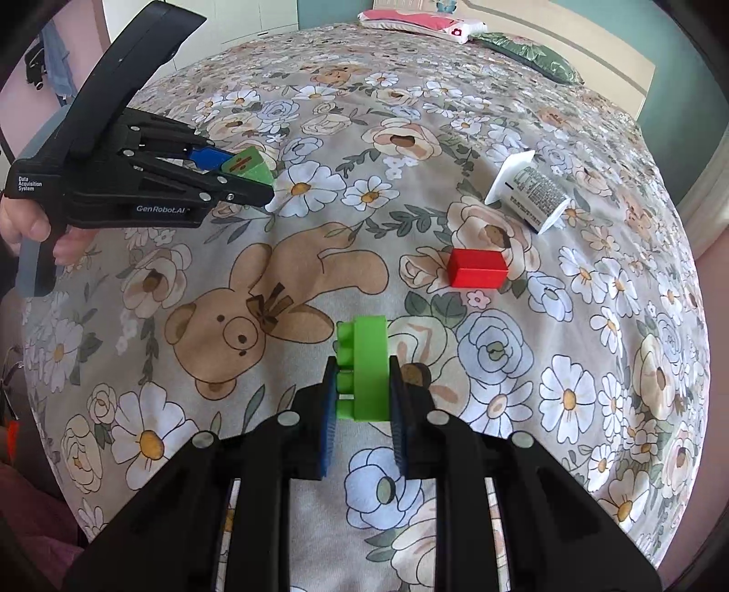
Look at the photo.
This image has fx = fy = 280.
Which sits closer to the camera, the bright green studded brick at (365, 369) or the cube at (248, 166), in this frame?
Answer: The bright green studded brick is the nearer one.
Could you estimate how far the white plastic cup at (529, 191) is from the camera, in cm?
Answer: It's roughly 20.2 centimetres from the lens.
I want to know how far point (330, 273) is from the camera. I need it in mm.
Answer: 195 millimetres or so.
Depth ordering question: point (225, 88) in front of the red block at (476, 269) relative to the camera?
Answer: no
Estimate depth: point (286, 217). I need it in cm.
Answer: I'd estimate 22.9 centimetres.
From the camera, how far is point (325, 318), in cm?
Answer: Its depth is about 17.7 centimetres.
